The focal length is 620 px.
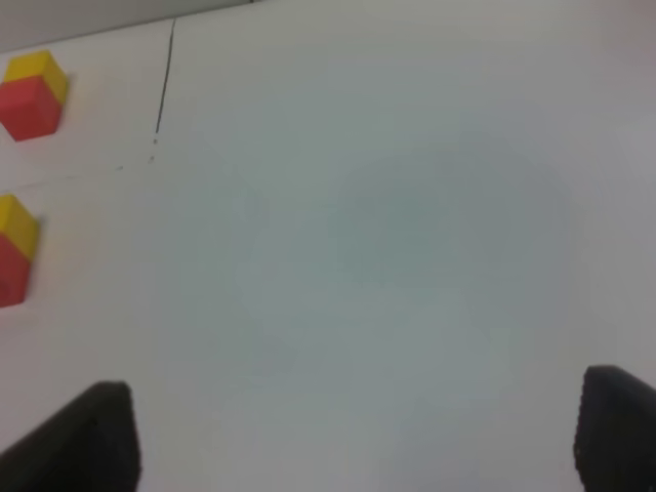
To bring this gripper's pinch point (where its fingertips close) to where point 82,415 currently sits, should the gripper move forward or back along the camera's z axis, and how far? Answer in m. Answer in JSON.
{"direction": "back", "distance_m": 0.020}

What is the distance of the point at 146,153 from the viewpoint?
542mm

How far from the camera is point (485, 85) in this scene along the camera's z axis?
52.2 centimetres

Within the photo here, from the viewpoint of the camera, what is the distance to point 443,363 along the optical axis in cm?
37.7

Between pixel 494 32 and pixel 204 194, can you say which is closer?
pixel 204 194

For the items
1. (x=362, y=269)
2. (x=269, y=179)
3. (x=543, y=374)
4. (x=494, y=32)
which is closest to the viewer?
(x=543, y=374)

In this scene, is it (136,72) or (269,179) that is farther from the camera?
(136,72)

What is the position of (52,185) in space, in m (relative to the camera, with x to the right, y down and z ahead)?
(-0.236, -0.053, 0.537)

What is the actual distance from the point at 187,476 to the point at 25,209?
0.261 metres

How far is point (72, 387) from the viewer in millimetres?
410

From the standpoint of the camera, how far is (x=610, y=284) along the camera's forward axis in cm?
39.0

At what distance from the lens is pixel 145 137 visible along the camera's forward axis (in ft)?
1.824

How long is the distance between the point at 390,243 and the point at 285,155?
0.426 feet

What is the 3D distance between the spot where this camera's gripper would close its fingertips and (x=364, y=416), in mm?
254

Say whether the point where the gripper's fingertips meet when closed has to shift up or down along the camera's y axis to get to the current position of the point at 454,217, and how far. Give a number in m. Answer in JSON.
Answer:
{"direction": "up", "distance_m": 0.050}

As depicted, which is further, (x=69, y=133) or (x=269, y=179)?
(x=69, y=133)

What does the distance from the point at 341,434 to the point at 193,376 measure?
105mm

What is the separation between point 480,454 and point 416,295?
10.8 cm

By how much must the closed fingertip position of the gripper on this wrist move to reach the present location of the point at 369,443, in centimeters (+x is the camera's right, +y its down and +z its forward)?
(2.0, 8.1, 23.4)

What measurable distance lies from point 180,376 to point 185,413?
2.6 cm

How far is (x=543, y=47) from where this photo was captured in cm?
53.9

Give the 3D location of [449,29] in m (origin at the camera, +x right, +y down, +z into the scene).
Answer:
(0.109, -0.200, 0.578)

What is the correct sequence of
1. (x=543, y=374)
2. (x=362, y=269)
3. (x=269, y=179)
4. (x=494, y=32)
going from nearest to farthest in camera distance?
(x=543, y=374) → (x=362, y=269) → (x=269, y=179) → (x=494, y=32)

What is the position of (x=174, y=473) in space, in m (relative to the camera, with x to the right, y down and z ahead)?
(-0.090, 0.130, 0.363)

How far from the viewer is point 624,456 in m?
0.102

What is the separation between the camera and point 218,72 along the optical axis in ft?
1.961

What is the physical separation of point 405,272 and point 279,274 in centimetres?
8.8
